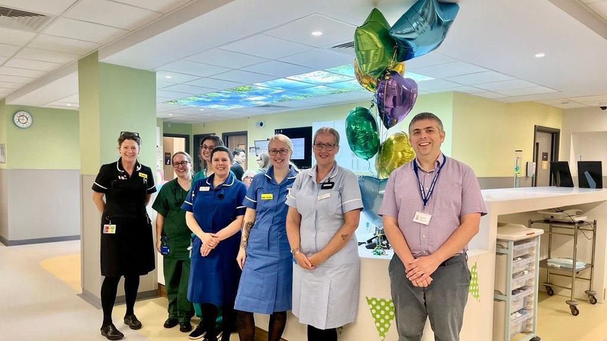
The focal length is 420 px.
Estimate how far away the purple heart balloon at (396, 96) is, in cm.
270.7
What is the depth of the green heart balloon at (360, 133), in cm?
283.6
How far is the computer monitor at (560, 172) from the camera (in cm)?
526.2
